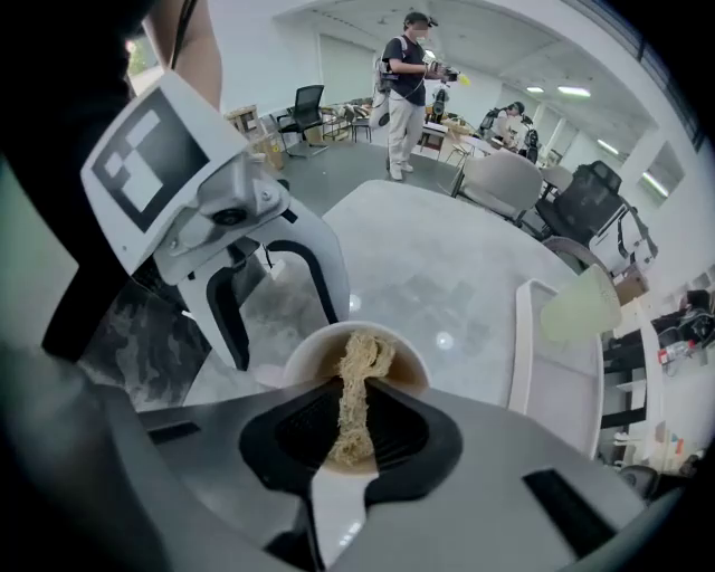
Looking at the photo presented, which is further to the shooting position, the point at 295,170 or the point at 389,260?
the point at 295,170

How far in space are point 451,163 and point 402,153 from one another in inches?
34.15

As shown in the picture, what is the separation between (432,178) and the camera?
1.56m

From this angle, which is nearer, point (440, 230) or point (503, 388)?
point (503, 388)

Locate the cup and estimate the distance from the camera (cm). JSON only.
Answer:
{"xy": [403, 355], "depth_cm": 11.5}

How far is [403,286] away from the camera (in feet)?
0.71

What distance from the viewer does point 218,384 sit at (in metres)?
0.16

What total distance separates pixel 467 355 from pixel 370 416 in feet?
0.48

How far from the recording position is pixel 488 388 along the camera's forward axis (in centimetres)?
15.4

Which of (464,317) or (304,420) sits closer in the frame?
(304,420)

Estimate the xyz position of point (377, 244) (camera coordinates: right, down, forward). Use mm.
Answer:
(29, -71, 250)

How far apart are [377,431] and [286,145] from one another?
9.130 feet

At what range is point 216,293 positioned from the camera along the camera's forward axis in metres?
0.10

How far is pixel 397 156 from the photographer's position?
140.5cm

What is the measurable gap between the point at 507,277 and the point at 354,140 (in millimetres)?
3024

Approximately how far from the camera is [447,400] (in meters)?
0.06

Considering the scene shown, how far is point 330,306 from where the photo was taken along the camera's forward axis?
0.14 m

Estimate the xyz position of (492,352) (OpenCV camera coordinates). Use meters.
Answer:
(0.169, 0.078, 0.173)
